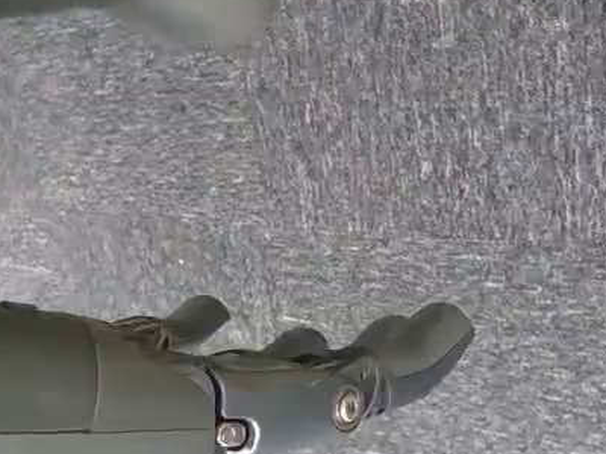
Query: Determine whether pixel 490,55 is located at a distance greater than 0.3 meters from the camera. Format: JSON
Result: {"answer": true}
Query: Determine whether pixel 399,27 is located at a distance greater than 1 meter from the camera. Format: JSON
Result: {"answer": false}
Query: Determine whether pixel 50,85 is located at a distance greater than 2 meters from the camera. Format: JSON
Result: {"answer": false}
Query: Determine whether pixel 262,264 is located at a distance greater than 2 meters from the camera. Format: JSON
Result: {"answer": false}
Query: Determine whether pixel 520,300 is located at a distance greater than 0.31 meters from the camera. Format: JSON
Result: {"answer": true}
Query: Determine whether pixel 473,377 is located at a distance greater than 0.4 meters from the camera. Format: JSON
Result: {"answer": true}
